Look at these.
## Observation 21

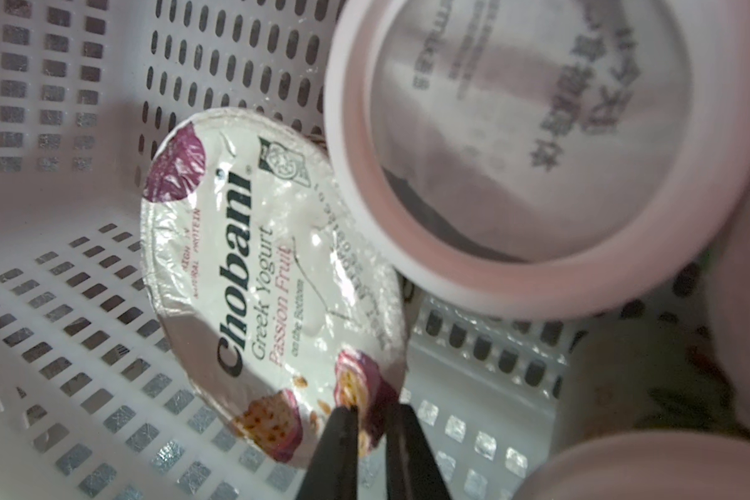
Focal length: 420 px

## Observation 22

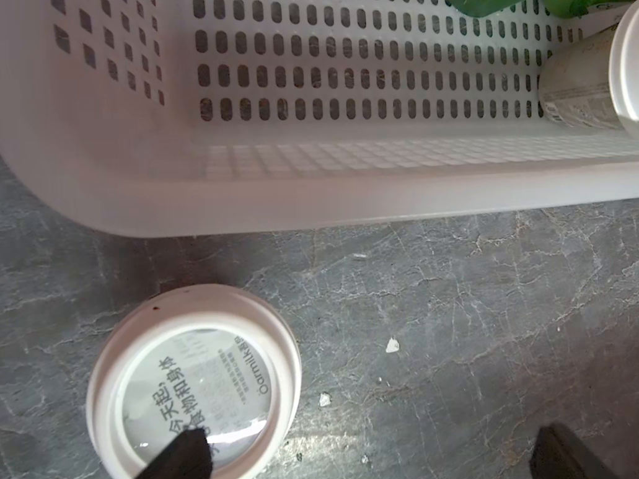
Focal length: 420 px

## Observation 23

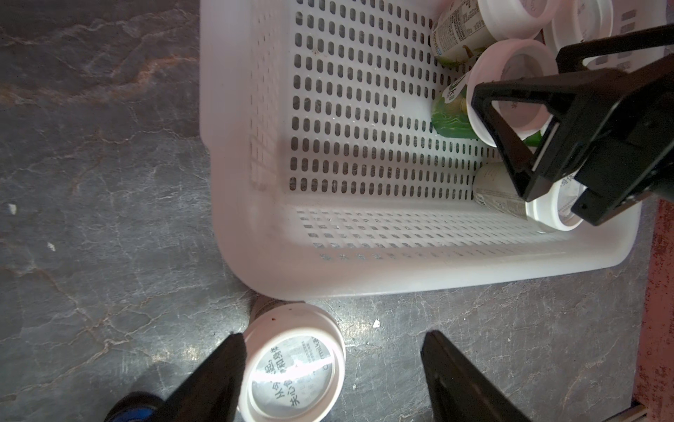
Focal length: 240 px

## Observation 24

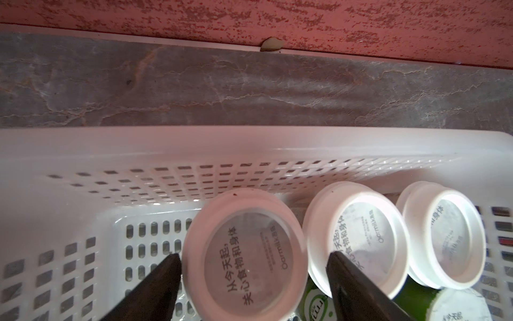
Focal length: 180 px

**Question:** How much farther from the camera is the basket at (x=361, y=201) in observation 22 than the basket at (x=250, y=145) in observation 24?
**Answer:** 0.053 metres

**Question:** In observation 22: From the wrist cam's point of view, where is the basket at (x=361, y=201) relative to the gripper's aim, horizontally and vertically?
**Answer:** 0.004 metres left; 0.030 metres up

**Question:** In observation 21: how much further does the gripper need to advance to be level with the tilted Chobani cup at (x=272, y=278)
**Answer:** 0.028 metres

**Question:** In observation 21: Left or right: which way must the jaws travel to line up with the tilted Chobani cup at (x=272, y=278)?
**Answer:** left

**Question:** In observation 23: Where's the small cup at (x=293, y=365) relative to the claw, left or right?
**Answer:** left

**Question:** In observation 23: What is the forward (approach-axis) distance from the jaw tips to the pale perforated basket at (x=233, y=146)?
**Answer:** 0.034 metres

